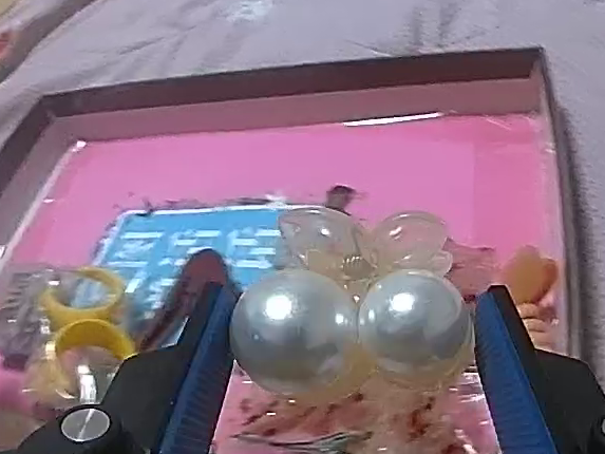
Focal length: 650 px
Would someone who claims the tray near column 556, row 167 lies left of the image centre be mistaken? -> yes
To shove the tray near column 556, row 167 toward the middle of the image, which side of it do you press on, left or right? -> right
